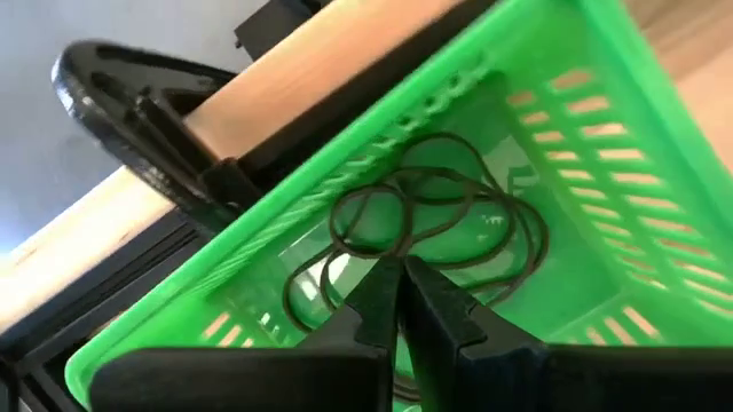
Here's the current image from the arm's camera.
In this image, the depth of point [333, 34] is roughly 0.123 m.
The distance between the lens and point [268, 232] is 0.101 m.
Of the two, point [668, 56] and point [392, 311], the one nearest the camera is point [392, 311].
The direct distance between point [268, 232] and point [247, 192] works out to 0.019 m.
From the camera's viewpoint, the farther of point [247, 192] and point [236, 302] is point [236, 302].
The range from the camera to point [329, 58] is 0.125 m.
